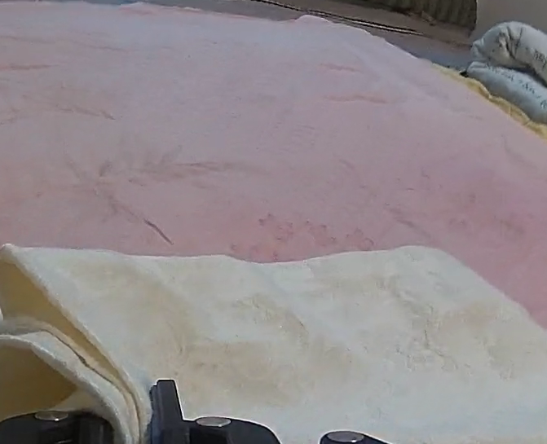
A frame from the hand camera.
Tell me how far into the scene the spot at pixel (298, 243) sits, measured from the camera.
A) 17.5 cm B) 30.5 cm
B
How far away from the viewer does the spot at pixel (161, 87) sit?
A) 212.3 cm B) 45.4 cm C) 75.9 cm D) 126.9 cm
B
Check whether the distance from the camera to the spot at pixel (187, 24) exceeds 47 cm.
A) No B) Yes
B
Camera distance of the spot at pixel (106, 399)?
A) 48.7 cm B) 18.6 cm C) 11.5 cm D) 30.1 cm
C
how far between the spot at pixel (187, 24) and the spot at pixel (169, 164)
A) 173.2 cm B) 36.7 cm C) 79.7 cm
B
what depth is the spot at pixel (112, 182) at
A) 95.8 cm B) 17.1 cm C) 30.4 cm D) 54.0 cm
C
